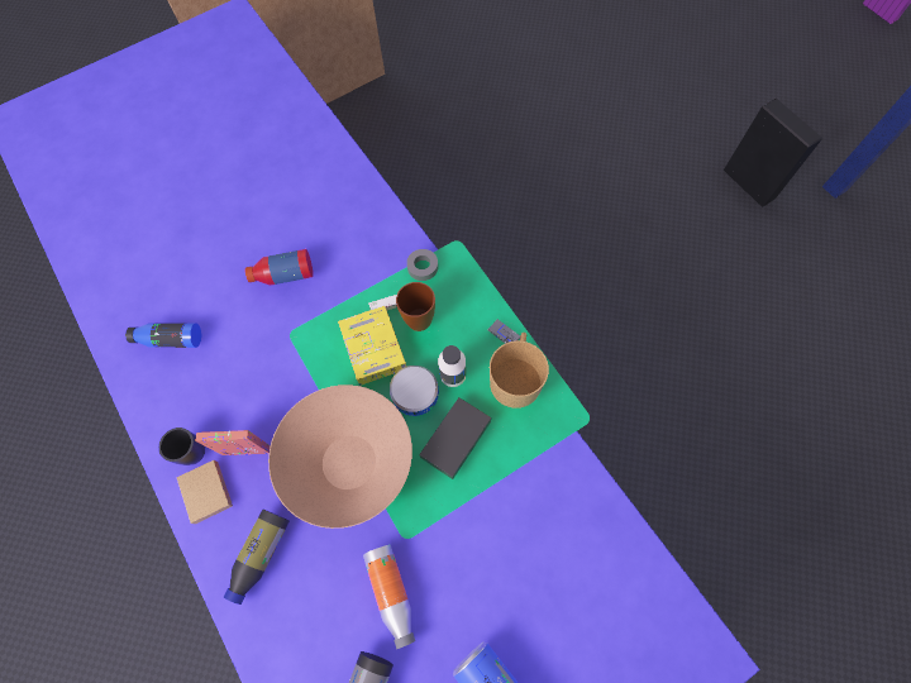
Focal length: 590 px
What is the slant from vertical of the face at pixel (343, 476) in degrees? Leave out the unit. 90
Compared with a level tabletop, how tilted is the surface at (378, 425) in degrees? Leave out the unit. 45
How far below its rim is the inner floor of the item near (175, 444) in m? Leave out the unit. 0.059
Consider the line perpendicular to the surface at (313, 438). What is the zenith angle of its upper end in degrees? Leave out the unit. 43
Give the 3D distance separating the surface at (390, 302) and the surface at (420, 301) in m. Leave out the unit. 0.060
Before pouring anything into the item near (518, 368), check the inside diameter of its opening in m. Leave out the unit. 0.095
